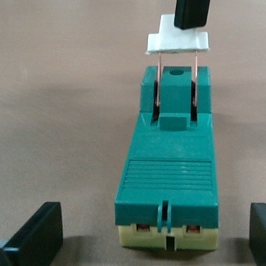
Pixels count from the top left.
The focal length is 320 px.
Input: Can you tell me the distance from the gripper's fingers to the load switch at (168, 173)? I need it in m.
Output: 0.038 meters from the fingertips.
